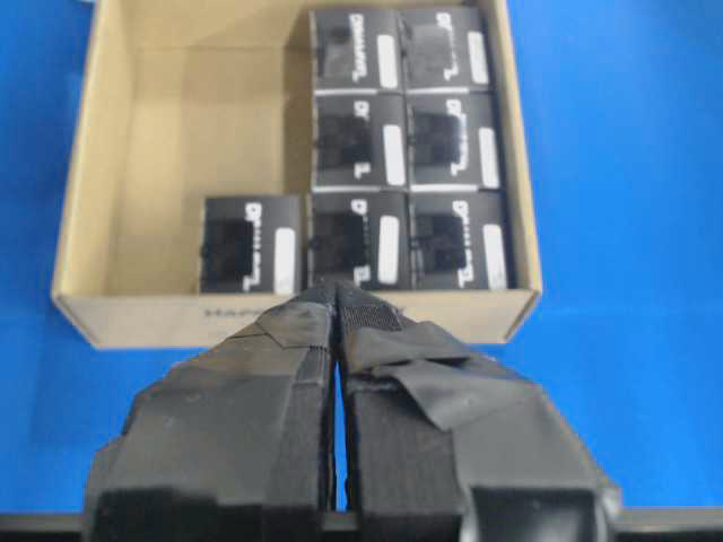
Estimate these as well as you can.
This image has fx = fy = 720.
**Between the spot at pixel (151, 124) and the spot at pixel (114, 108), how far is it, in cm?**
3.4 cm

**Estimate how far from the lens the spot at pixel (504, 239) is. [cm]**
36.2 cm

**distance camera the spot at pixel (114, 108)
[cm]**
40.5 cm

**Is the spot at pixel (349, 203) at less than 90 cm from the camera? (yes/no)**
yes

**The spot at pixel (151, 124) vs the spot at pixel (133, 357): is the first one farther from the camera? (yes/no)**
yes

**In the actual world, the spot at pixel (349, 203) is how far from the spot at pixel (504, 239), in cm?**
8.1 cm

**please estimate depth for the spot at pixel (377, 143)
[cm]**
38.6 cm

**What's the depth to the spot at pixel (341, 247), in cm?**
36.1 cm

